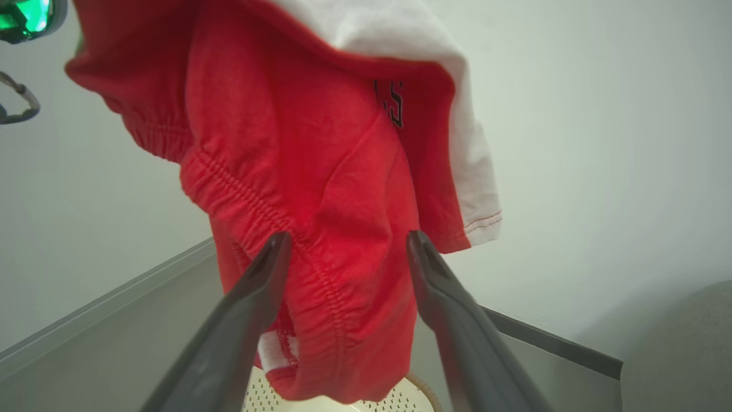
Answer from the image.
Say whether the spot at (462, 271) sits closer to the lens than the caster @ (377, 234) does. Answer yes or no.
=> I can't find the caster in this picture.
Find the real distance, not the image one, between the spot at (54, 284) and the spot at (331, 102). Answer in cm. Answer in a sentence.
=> A string stretched from the spot at (54, 284) to the spot at (331, 102) would measure 84.6 cm.
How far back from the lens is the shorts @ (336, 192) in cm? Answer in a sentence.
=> The camera is separated from the shorts @ (336, 192) by 11.9 cm.
